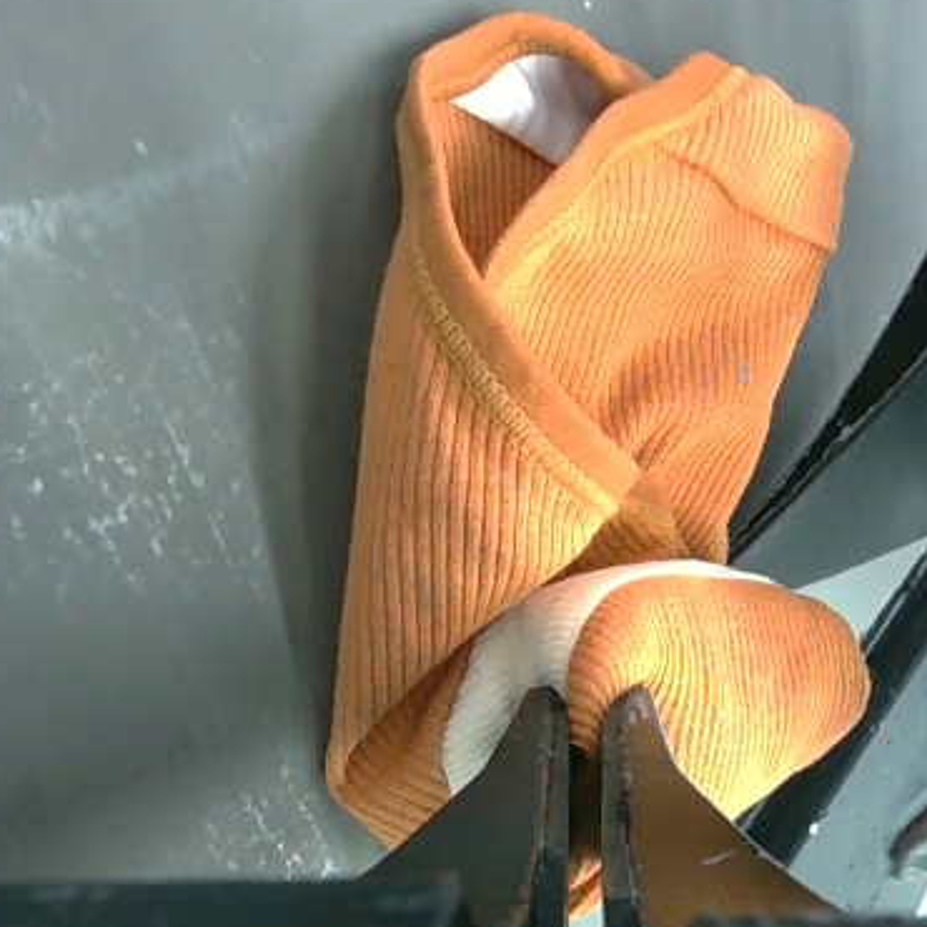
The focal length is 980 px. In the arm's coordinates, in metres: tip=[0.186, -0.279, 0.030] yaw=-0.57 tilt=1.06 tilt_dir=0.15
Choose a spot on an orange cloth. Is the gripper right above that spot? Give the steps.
Orange cloth: pixel (595, 314)
Where the gripper would land: (478, 679)
Offset right in the image ≈ 0.014 m
Offset up in the image ≈ 0.059 m
Image right, in the arm's axes = (cos(yaw), sin(yaw)) = (cos(-0.57), sin(-0.57)) = (0.842, -0.540)
Image up, in the arm's axes = (-sin(yaw), cos(yaw)) = (0.540, 0.842)
Move = offset right × image right + offset up × image up = 0.014 × (0.842, -0.540) + 0.059 × (0.540, 0.842) = (0.044, 0.042) m
New position = tip + move = (0.186, -0.279) + (0.044, 0.042) = (0.230, -0.237) m
Length of the move = √(0.044² + 0.042²) = 0.061 m
Lined up (within 0.02 m)? 0.061 ≥ 0.02, so no
